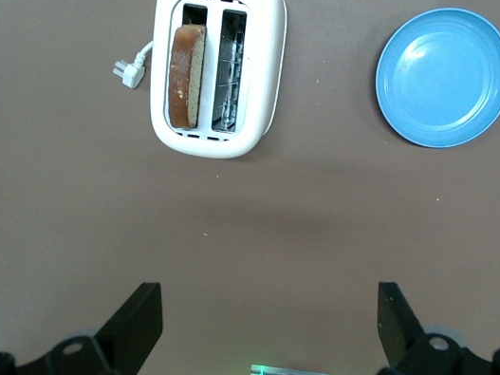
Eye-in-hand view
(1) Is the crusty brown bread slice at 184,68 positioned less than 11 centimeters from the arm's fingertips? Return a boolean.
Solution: False
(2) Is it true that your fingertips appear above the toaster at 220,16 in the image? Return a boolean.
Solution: False.
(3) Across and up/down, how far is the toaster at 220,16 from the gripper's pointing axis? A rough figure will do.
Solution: 0.07 meters left / 0.18 meters up.
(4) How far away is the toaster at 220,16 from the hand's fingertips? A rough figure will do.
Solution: 0.31 meters.
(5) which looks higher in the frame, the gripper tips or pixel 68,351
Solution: The gripper tips.
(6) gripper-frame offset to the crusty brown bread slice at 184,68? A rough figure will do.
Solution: 0.09 meters left / 0.12 meters up / 0.19 meters forward.
